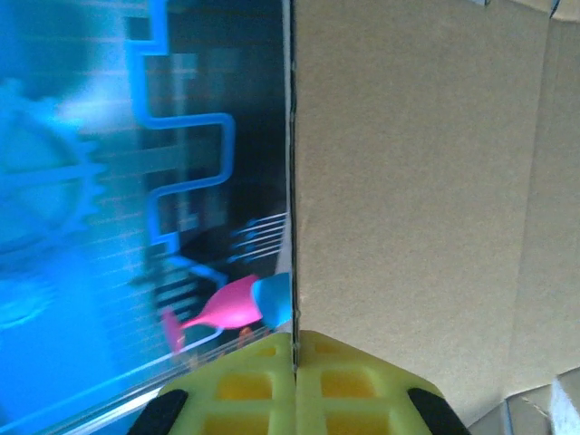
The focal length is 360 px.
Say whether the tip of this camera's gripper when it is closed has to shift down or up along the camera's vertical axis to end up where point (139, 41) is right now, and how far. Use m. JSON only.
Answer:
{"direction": "up", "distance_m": 0.259}

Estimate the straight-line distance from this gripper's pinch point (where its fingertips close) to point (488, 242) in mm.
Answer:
98

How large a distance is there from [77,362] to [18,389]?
9.8 centimetres

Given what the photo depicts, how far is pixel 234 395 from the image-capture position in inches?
2.86

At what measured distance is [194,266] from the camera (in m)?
0.726

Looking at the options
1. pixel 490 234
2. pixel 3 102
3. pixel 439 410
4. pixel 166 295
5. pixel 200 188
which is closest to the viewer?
pixel 439 410

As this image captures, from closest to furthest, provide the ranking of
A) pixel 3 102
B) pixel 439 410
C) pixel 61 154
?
pixel 439 410, pixel 3 102, pixel 61 154

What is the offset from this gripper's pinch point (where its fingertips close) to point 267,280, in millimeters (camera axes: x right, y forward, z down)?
(-40, 496, 64)

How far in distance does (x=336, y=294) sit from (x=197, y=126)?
49.2 centimetres

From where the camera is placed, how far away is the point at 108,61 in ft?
1.418

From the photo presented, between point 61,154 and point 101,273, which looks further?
point 101,273

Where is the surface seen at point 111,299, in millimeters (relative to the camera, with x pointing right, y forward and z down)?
(-336, 657, 146)

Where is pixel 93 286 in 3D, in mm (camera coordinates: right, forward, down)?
(-347, 618, 115)

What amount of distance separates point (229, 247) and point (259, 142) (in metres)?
0.242

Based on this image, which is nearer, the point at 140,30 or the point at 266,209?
the point at 140,30

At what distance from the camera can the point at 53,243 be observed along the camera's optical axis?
0.531 metres

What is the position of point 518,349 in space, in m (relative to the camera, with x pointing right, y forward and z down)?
(0.112, 0.173, 0.063)

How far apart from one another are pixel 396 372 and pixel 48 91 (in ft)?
1.641

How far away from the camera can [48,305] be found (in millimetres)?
589

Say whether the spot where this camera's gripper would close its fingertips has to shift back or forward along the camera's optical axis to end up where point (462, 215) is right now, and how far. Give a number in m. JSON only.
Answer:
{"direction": "forward", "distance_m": 0.041}

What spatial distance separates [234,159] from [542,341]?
0.527m

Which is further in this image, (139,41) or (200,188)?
(200,188)

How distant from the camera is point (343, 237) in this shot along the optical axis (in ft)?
0.368

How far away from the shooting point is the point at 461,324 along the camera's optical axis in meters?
0.149

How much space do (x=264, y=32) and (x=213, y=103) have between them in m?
0.128

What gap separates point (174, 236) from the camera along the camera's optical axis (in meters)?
0.653

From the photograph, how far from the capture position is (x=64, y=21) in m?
0.387
